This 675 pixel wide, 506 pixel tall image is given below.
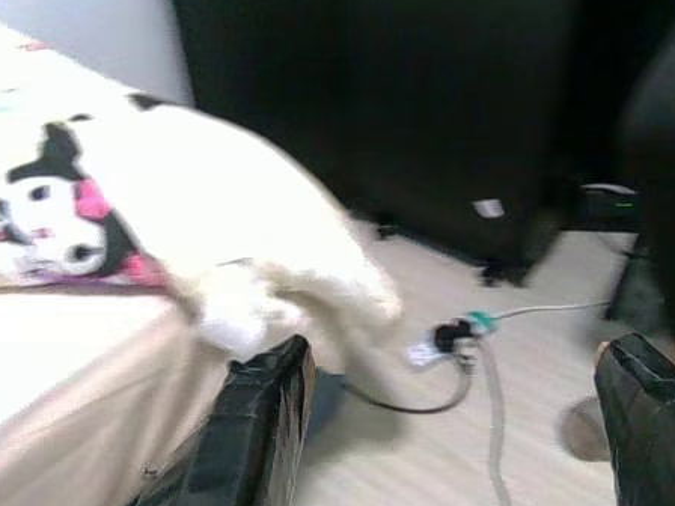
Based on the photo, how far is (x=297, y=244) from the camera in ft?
2.033

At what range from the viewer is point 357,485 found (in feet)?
3.014

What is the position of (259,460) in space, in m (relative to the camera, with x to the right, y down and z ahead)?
(-0.009, 0.025, 0.074)

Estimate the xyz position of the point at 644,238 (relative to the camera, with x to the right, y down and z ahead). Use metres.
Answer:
(0.409, -0.020, 0.782)

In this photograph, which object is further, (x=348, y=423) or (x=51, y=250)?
(x=348, y=423)

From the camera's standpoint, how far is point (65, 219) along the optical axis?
0.597m

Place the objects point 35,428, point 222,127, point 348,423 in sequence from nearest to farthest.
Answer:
point 35,428 < point 222,127 < point 348,423

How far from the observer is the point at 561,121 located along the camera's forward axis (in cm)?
99.7

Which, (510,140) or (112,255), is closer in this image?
(112,255)

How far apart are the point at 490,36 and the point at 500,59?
3.8cm

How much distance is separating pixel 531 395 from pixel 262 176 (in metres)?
0.632

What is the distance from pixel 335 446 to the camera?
972 millimetres

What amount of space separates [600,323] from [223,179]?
81.8cm

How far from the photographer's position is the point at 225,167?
0.641 metres

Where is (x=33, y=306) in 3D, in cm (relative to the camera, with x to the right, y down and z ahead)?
(-29.7, 5.4, 62.7)

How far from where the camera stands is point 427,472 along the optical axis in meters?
0.922

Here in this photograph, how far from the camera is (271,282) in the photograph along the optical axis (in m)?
0.616

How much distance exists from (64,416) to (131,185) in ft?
0.709

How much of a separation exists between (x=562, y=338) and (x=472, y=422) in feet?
0.861

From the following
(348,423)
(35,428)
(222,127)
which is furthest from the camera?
(348,423)

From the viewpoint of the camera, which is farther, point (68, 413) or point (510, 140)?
point (510, 140)

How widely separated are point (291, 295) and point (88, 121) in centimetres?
26.3

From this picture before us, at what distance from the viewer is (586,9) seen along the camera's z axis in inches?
35.02
